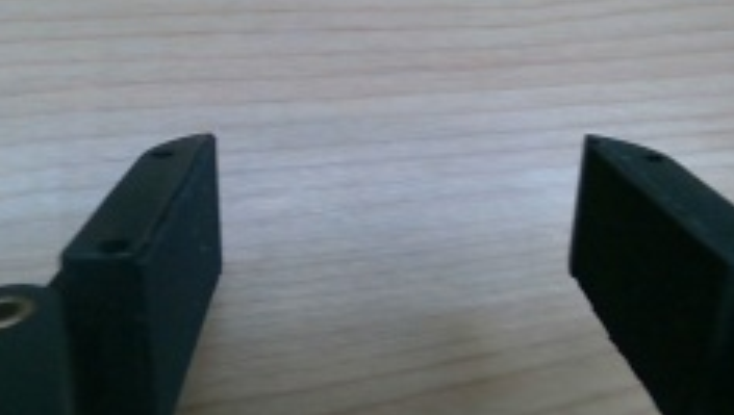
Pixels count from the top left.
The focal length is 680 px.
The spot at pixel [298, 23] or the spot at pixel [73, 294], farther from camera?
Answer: spot at pixel [298, 23]
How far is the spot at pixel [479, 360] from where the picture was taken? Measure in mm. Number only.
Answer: 125
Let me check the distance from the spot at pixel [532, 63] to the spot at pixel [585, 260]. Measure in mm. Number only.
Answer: 66
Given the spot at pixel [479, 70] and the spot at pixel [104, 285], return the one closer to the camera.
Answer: spot at pixel [104, 285]
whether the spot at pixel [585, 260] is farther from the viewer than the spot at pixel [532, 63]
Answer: no
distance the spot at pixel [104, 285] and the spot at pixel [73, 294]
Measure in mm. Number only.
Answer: 4
